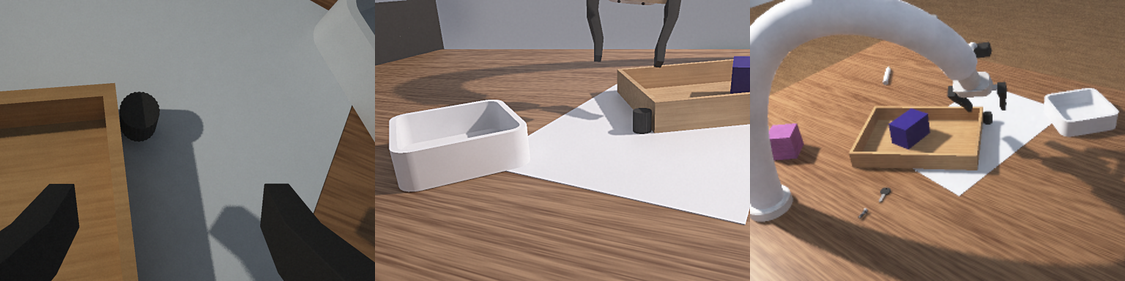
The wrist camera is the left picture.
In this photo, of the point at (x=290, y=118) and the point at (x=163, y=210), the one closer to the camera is the point at (x=163, y=210).
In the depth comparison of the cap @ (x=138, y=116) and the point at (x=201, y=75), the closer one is the cap @ (x=138, y=116).
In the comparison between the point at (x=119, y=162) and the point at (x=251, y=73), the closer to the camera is the point at (x=119, y=162).
